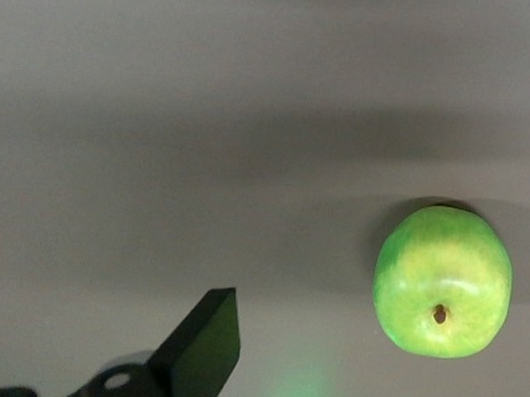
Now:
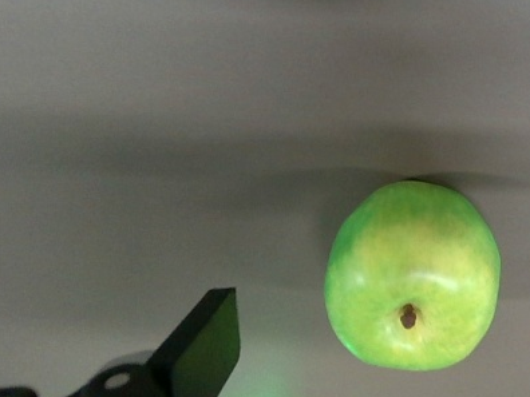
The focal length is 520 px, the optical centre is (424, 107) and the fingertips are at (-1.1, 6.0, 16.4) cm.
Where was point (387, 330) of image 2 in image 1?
[423, 325]
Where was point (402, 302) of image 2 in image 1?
[435, 303]
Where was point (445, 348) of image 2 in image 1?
[468, 339]
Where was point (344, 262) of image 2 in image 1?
[390, 271]
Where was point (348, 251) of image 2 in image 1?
[393, 263]
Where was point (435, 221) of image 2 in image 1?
[461, 239]
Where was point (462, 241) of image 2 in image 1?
[482, 255]
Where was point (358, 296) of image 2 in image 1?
[401, 297]
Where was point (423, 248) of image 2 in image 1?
[452, 261]
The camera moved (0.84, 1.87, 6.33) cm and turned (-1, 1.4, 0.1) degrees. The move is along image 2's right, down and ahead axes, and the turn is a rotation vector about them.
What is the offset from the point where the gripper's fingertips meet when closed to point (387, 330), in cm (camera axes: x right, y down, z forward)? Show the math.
In image 1: (423, 325)
Lens distortion: small
With the camera's turn undone = (423, 325) rotated by (1, -1.4, -0.1) degrees = (411, 314)
Parallax in x = 411 - 387 = 24 px
Pixels from centre = 411 - 424 = -13 px
Depth = (focal length * move right - pixels from centre * move ahead) / parallax = (520 * 0.84 - (-13) * 6.33) / 24 = (436.8 - (-82.29)) / 24 = 519.09 / 24 = 21.6 cm
Right of the camera ≈ -1.6 cm
Down from the camera ≈ 9.4 cm
From the fingertips = (right, down, depth) - fingertips = (-1.6, 9.4, 21.6) - (-1.1, 6.0, 16.4) = (-0.5, 3.4, 5.2) cm
Between the fingers? no
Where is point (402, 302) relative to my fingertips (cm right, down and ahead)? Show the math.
In image 1: (435, 303)
Lens distortion: small
With the camera's turn undone = (435, 303) rotated by (1, -1.4, -0.1) degrees = (423, 293)
Parallax in x = 423 - 402 = 21 px
Pixels from centre = 423 - 424 = -1 px
Depth = (focal length * move right - pixels from centre * move ahead) / parallax = (520 * 0.84 - (-1) * 6.33) / 21 = (436.8 - (-6.33)) / 21 = 443.13 / 21 = 21.1 cm
Right of the camera = (x - centre x) * depth / focal length = (402 - 424) * 21.1 / 520 = -0.9 cm
Down from the camera = (y - centre y) * depth / focal length = (302 - 107) * 21.1 / 520 = 7.9 cm
From the fingertips = (right, down, depth) - fingertips = (-0.9, 7.9, 21.1) - (-1.1, 6.0, 16.4) = (0.2, 1.9, 4.7) cm
Between the fingers? no
